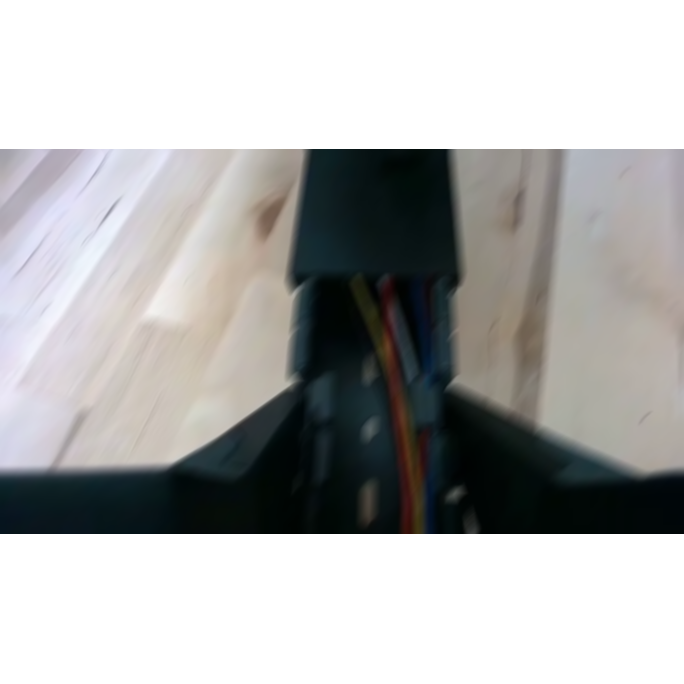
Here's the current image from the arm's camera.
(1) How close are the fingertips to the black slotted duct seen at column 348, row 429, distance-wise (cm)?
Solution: 1.4 cm
